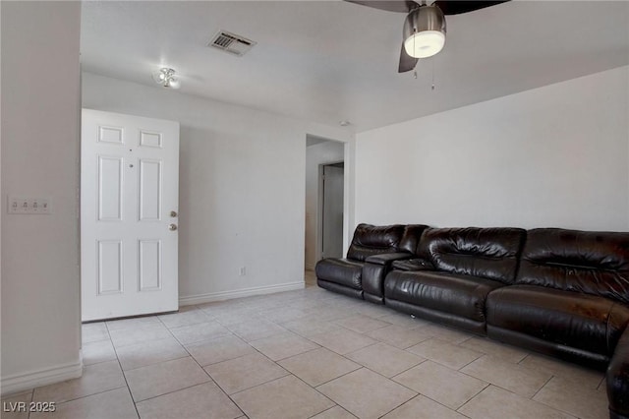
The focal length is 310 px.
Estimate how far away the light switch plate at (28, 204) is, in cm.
181.5
